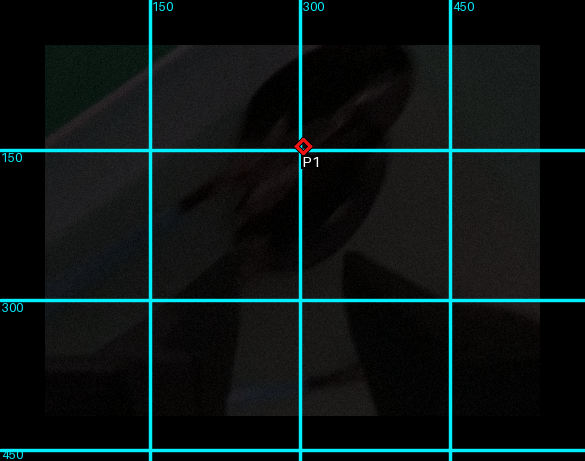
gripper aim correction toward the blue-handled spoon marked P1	0.1 cm right and 2.9 cm up.
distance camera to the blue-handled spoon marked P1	12.2 cm.
